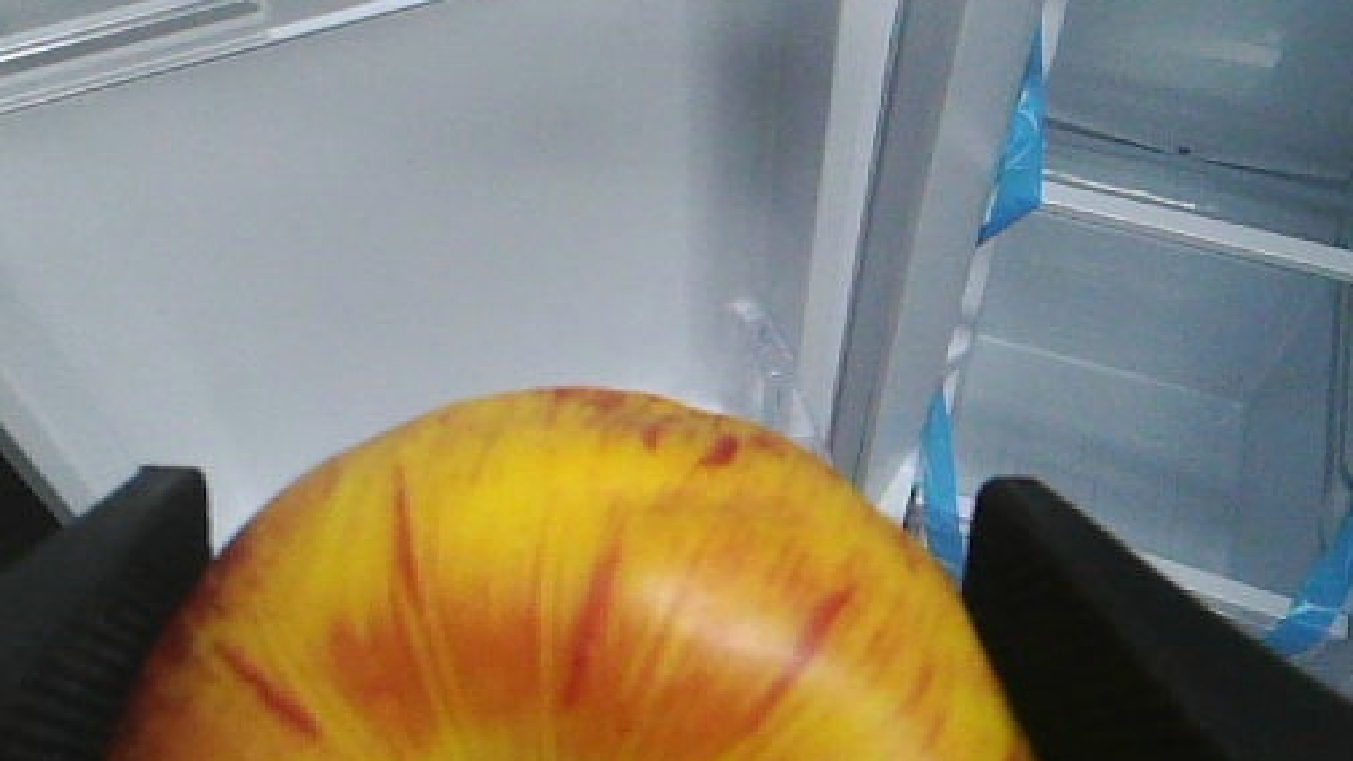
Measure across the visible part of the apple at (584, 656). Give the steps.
Physical size ~ 6.1 cm
Opposite edges: (151, 656), (981, 656)
Size in pixels = 981 - 151 = 830 px
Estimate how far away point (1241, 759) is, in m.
0.07
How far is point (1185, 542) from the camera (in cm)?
113.2
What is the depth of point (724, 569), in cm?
8.8
